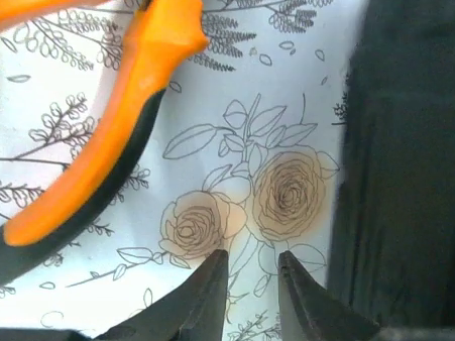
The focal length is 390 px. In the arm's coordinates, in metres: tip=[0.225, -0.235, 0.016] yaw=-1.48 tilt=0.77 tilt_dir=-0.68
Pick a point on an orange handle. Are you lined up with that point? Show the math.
Orange handle: pixel (164, 34)
Spot straight below the gripper: (240, 250)
Offset right in the picture ~ -0.032 m
Offset up in the picture ~ 0.076 m
Picture right, in the arm's axes = (cos(yaw), sin(yaw)) = (cos(-1.48), sin(-1.48)) = (0.091, -0.996)
Picture up, in the arm's axes = (-sin(yaw), cos(yaw)) = (0.996, 0.091)
Move = offset right * picture right + offset up * picture up = -0.032 * (0.091, -0.996) + 0.076 * (0.996, 0.091) = (0.073, 0.039) m
New position = tip + move = (0.225, -0.235) + (0.073, 0.039) = (0.298, -0.196) m
Distance to move = sqrt(0.073**2 + 0.039**2) = 0.083 m
Lined up (within 0.02 m)? 0.083 >= 0.02, so no
